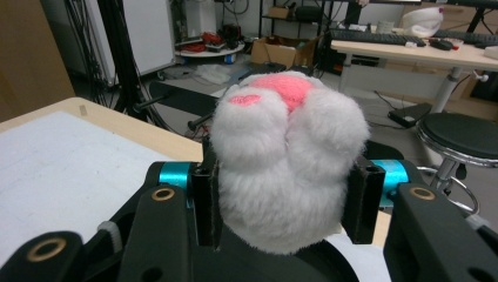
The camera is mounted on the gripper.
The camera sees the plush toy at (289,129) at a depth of 8.4cm.
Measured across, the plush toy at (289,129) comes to 4.7cm.
